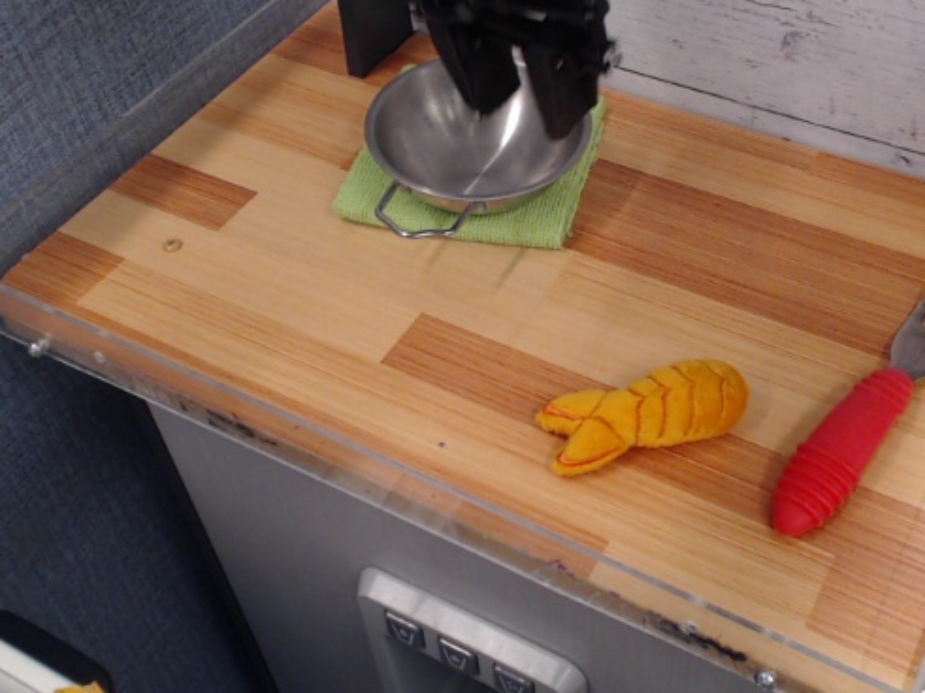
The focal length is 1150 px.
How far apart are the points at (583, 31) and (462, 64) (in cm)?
6.0
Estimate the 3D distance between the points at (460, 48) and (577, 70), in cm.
5.4
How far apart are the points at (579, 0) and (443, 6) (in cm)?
6.8
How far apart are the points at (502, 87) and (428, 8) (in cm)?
5.1
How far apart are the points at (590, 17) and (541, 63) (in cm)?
3.0
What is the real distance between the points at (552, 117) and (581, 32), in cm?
3.7
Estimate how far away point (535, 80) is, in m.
0.434
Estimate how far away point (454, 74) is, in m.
0.470
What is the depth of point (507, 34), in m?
0.442
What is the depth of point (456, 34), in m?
0.453
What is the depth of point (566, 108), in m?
0.440
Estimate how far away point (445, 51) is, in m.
0.461
